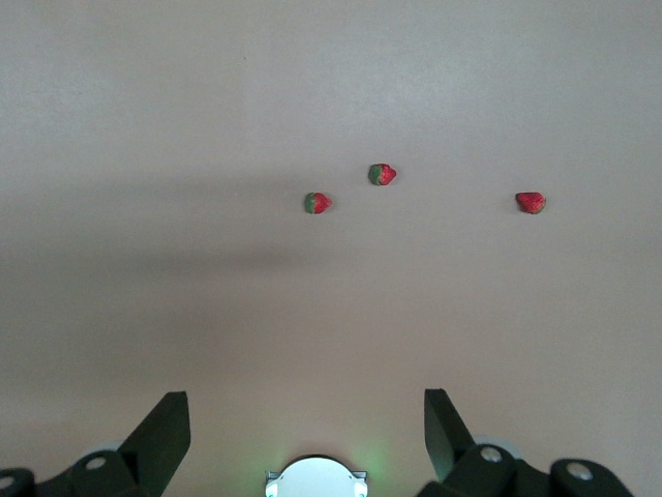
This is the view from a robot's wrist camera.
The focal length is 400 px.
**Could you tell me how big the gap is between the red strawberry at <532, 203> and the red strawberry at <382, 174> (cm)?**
18.6

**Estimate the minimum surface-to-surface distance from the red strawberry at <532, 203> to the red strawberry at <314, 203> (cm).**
27.4

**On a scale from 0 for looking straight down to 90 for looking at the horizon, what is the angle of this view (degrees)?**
17

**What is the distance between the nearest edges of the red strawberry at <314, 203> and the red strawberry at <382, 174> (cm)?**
6.4

